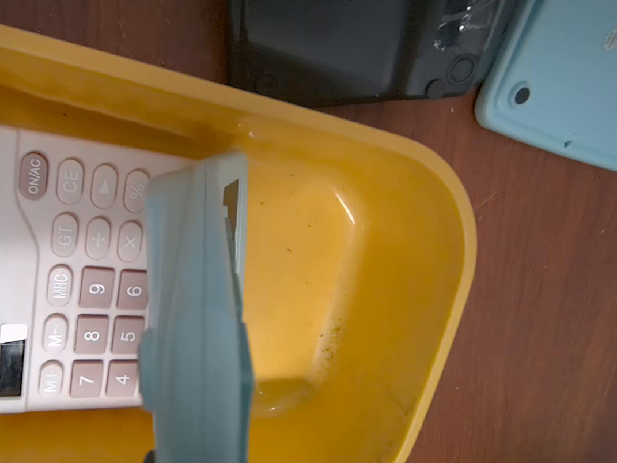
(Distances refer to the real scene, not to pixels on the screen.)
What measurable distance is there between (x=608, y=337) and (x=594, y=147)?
0.149m

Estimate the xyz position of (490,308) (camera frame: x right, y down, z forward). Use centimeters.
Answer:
(11.6, 5.0, 30.8)

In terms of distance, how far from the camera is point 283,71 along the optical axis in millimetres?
179

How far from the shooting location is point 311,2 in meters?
0.171

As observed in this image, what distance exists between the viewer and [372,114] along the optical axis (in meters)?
0.239

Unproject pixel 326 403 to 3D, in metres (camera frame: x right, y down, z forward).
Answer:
(0.008, 0.094, 0.237)

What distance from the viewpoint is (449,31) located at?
0.657 feet

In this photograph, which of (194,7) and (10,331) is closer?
(10,331)

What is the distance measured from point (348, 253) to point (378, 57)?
0.317 feet

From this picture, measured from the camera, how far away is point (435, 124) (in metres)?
0.260

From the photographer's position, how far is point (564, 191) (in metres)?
0.317

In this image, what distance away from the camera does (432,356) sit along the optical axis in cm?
19.5

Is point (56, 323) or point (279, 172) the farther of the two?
point (279, 172)

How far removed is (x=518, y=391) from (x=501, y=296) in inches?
3.03

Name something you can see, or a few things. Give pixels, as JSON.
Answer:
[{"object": "blue calculator", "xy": [195, 303]}]

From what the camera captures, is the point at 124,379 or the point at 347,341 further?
the point at 347,341

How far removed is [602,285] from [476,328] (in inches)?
4.18

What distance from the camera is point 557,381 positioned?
35.2 centimetres
